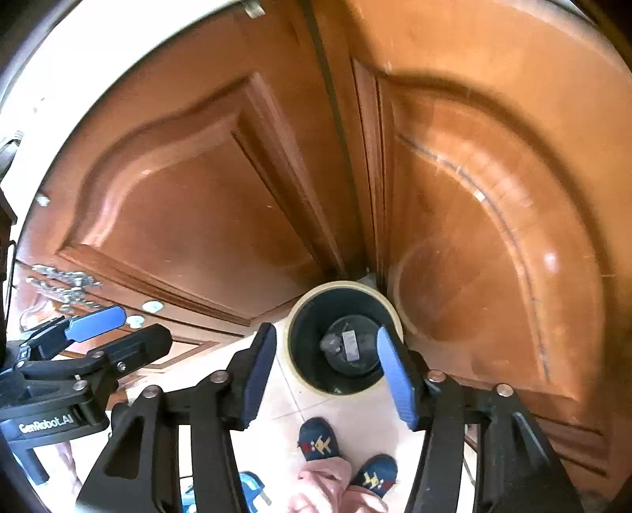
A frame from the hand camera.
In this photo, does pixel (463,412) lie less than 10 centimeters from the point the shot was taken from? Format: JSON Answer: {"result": true}
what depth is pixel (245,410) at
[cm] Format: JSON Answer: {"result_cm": 6.6}
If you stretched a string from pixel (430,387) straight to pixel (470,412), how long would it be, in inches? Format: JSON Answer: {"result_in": 0.7}
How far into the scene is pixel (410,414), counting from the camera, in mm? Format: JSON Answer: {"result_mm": 68}
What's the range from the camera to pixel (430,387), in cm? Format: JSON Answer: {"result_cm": 7.2}
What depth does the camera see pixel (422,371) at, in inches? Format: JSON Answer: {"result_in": 3.3}
